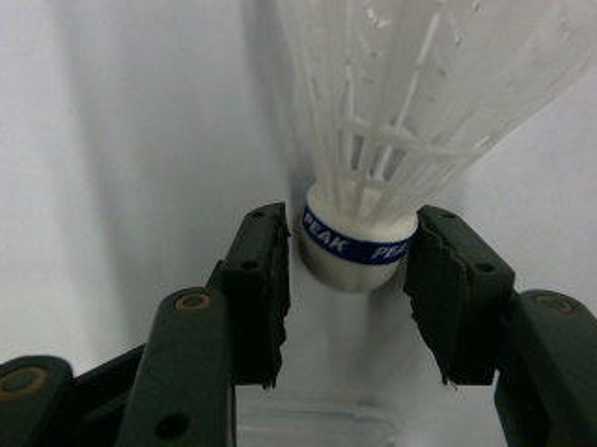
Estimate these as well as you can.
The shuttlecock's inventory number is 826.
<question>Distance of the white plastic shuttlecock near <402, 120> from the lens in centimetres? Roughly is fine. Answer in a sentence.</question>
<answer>From the viewpoint of this photo, the white plastic shuttlecock near <402, 120> is 7 centimetres away.</answer>
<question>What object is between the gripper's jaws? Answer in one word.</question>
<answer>Shuttlecock</answer>
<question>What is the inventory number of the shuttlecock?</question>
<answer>The shuttlecock's inventory number is 826.</answer>
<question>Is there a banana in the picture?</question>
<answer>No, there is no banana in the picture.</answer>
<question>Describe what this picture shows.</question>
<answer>A white plastic shuttlecock with a blue band sits between the two black jaws of a gripper, against a pale background.</answer>
